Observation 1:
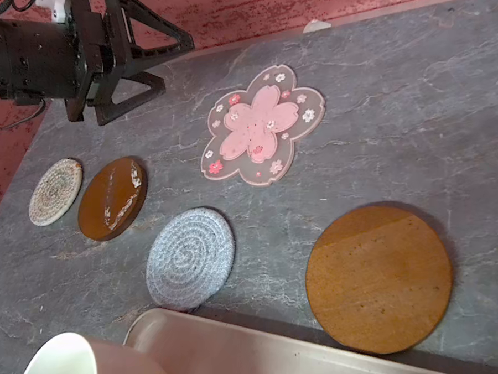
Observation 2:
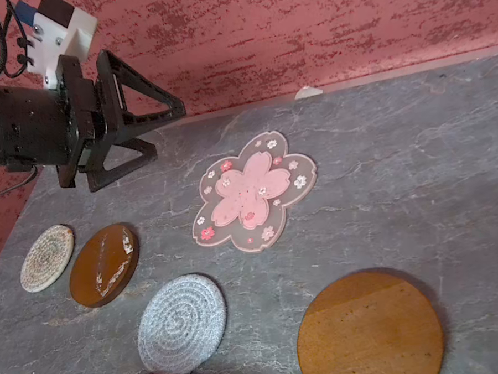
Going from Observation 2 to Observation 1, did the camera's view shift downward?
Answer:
yes
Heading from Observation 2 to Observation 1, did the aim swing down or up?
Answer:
down
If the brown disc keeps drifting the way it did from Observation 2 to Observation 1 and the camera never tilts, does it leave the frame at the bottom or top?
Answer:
top
